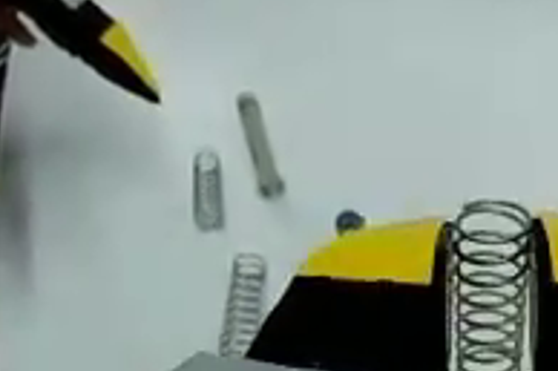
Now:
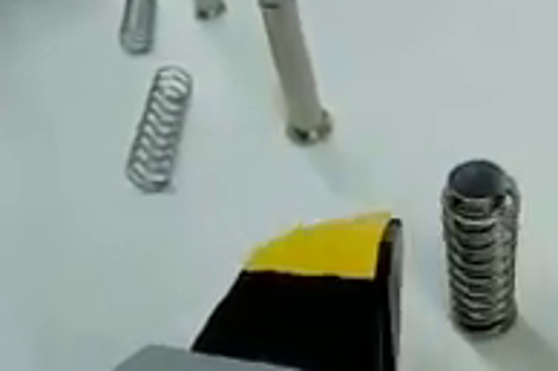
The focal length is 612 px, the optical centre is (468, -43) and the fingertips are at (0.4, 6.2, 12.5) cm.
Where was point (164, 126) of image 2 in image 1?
[246, 304]
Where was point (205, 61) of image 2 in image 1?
[274, 240]
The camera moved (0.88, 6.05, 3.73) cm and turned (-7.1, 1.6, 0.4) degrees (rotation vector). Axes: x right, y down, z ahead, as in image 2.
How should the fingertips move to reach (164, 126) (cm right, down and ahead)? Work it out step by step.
Match in image 1: (246, 304)
Lens distortion: too large to triangulate
Depth by eye ≈ 20.2 cm
Right of the camera ≈ -11.4 cm
Down from the camera ≈ 6.3 cm
Offset = (right, down, depth) - fingertips = (-11.4, 6.3, 20.2) - (0.4, 6.2, 12.5) = (-11.8, 0.1, 7.7) cm
If I closed now, would that point be between the fingertips? no
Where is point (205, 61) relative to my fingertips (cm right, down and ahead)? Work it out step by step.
Match in image 1: (274, 240)
Lens distortion: too large to triangulate
Depth by eye ≈ 23.9 cm
Right of the camera ≈ -11.1 cm
Down from the camera ≈ 4.4 cm
Offset = (right, down, depth) - fingertips = (-11.1, 4.4, 23.9) - (0.4, 6.2, 12.5) = (-11.5, -1.8, 11.4) cm
If I closed now, would that point be between the fingertips? no
